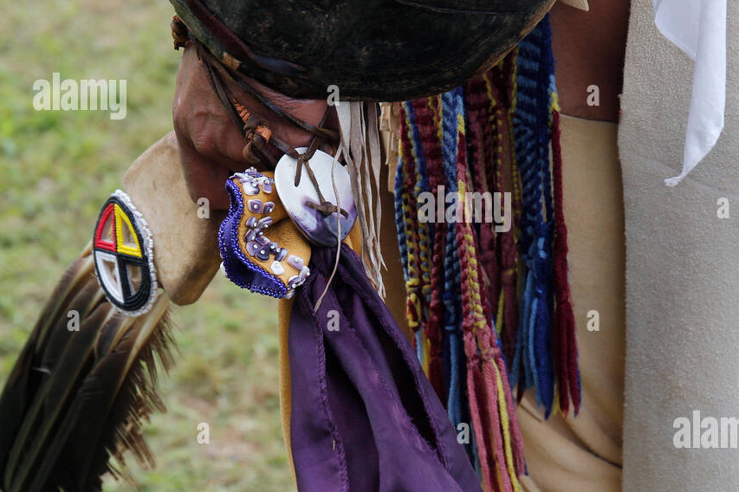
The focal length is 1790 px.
depth reading for the purple silk scarf = 110.9 cm.
the round shell disc camera depth = 108.9 cm.
